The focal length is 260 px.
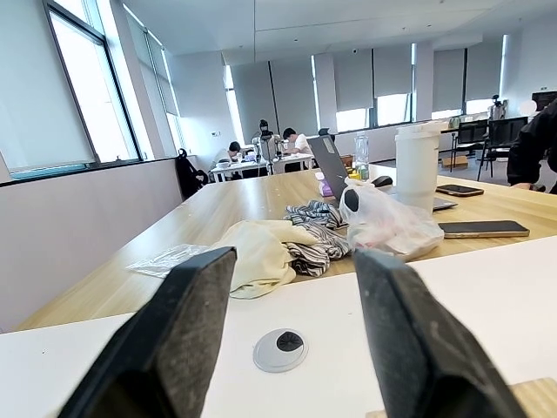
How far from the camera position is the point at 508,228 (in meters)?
0.48

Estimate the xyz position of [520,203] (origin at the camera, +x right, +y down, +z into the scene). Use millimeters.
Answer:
(542, -60, 610)

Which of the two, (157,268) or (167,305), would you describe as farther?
(157,268)

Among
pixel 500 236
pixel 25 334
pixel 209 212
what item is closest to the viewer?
pixel 25 334

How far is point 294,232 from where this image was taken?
1.454 ft

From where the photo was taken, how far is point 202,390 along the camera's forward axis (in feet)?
0.23

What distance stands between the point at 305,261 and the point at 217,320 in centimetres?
36.5

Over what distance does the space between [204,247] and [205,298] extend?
0.53 metres

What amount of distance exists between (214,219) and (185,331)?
0.74 m

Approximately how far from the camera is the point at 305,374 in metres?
0.24

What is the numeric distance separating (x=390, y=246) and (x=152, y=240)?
560 millimetres

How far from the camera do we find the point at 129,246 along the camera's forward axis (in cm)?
64.6

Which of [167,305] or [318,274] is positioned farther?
[318,274]

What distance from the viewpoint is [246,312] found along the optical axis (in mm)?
338

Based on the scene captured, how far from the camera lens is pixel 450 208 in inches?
25.31

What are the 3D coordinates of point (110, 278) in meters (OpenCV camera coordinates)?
(-0.328, 0.092, 0.493)

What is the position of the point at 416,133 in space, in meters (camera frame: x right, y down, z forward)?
(0.272, -0.199, 0.552)

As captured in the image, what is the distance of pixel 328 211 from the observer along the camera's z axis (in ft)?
2.07

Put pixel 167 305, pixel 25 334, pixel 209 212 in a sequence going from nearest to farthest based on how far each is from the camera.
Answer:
pixel 167 305 → pixel 25 334 → pixel 209 212

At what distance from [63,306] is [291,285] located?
14.42 inches

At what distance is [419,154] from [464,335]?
0.59 meters

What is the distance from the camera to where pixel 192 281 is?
68 millimetres
